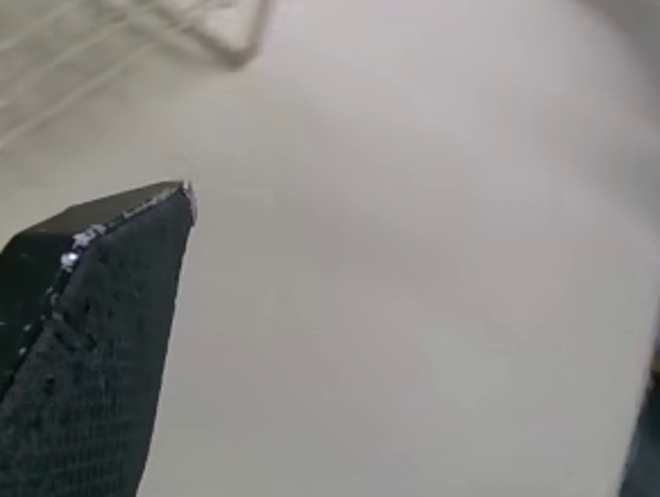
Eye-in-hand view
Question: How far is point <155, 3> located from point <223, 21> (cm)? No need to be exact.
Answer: around 2 cm

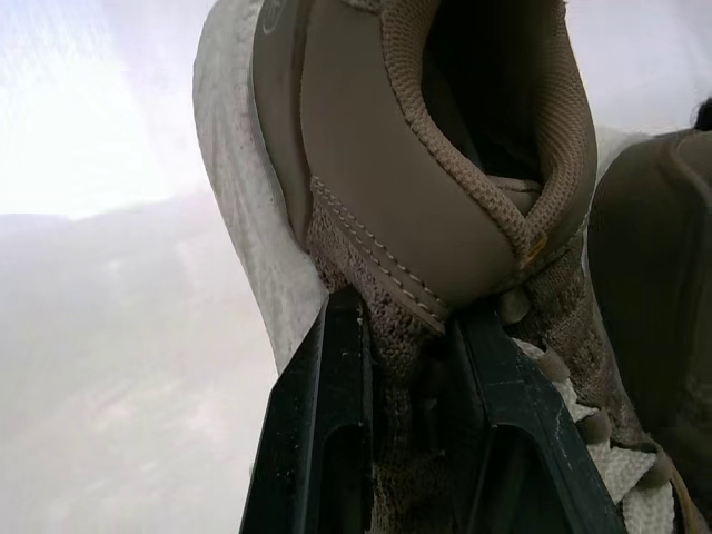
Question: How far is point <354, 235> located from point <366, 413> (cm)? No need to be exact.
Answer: around 3 cm

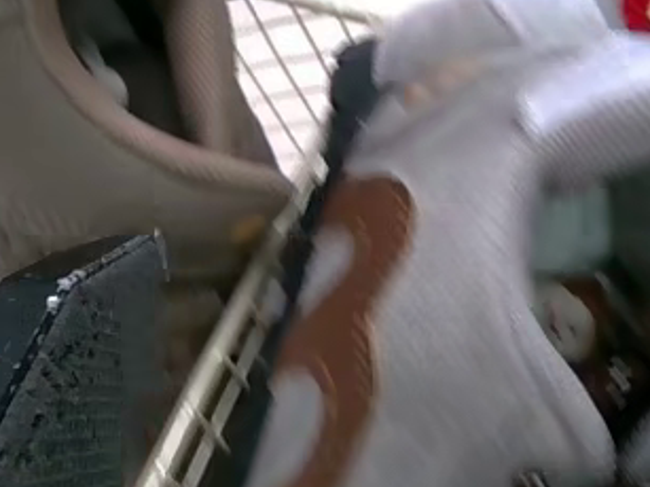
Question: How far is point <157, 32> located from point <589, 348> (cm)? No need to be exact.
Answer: around 10 cm

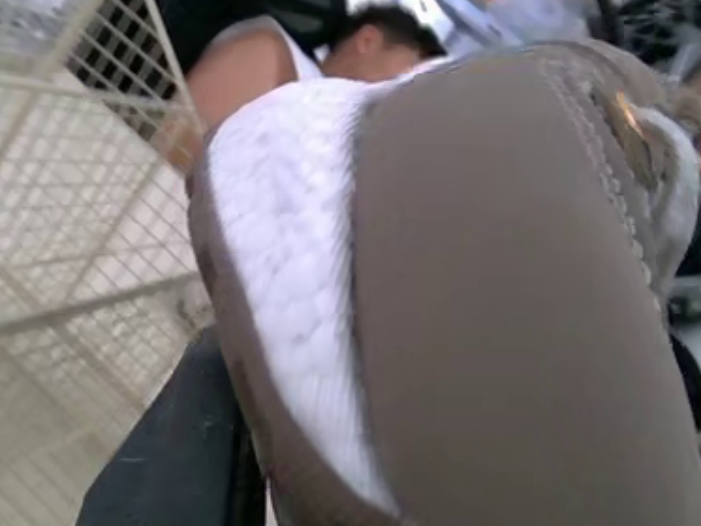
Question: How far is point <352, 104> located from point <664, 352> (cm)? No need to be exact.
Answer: around 4 cm

